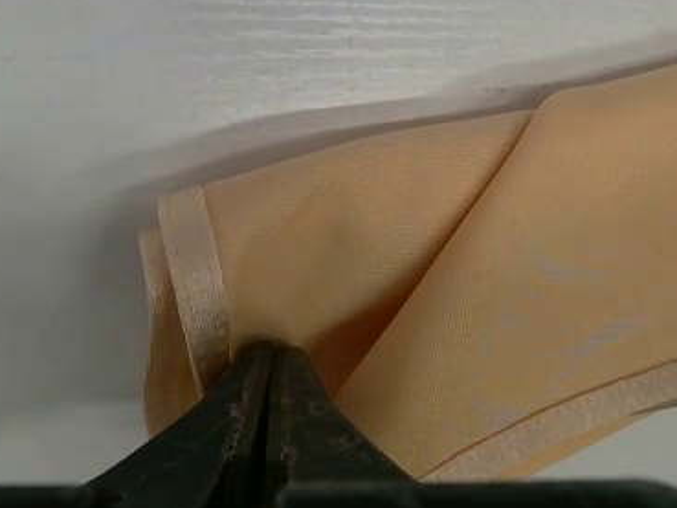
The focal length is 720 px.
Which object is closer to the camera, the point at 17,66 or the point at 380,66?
the point at 17,66

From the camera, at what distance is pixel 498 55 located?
0.153 m

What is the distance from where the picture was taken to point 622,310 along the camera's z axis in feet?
0.533

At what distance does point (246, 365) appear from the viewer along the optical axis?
0.124 meters

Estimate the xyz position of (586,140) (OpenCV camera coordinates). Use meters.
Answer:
(0.051, -0.023, 0.152)

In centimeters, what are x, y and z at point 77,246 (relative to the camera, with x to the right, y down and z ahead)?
(-5.0, -0.1, 13.5)

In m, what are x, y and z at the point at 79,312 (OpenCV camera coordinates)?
(-0.052, 0.012, 0.140)

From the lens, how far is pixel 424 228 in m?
0.146

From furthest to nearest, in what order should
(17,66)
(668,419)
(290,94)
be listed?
(668,419) > (290,94) > (17,66)

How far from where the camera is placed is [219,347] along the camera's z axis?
0.131 meters

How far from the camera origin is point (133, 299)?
0.470 feet

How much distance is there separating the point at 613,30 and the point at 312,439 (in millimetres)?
119

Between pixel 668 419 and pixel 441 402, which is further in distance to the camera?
pixel 668 419

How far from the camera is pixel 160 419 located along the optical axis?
0.145 meters

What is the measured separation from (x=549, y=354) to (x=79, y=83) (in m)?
0.110

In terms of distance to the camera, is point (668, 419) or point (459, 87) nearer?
point (459, 87)

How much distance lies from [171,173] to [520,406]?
0.088 m

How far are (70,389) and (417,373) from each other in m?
0.072

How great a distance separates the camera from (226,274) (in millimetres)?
131

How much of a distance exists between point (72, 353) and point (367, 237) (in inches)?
2.53

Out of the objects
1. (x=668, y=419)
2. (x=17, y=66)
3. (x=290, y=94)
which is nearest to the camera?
(x=17, y=66)

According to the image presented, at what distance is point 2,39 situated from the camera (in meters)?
0.116

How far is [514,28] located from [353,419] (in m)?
0.087
